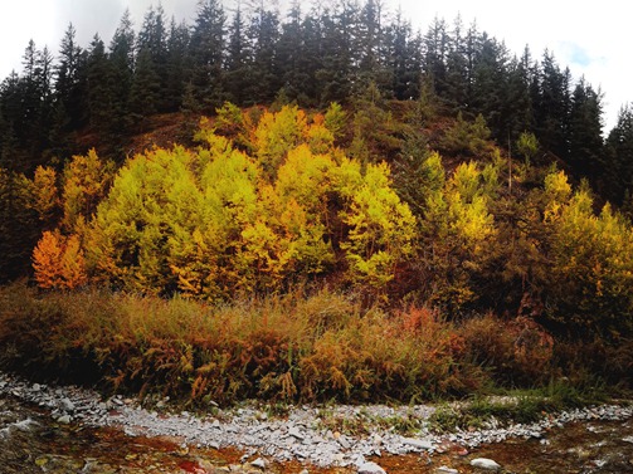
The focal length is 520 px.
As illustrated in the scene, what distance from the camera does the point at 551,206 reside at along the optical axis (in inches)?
1176

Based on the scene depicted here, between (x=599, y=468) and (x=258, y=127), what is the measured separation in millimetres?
42530

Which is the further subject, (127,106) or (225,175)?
(127,106)

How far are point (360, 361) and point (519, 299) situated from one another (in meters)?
13.8

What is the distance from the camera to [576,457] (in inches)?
493

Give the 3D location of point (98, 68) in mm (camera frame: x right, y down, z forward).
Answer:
(-27824, -21597, 67204)

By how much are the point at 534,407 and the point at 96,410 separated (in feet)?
42.1

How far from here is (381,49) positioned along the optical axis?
233 ft

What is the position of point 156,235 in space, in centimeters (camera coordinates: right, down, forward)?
(-967, -8, 3178)

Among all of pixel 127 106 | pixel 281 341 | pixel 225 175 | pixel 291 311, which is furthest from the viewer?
pixel 127 106

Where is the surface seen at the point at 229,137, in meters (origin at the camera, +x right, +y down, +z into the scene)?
(-8.50, -9.78, 51.43)

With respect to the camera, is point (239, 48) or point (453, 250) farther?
point (239, 48)

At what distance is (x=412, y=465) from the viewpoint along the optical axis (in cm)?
1136

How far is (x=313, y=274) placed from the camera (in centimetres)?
3232

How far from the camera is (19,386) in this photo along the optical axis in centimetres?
1665

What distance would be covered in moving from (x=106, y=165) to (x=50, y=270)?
43.0 feet

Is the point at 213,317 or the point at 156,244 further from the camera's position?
the point at 156,244

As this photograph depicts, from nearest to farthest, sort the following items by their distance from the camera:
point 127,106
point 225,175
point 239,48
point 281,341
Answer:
point 281,341
point 225,175
point 127,106
point 239,48

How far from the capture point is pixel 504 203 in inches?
1312

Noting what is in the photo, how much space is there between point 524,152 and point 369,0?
3494cm

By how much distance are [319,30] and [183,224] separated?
4312 centimetres

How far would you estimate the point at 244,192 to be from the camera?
98.5 feet

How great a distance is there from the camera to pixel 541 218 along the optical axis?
30.1m
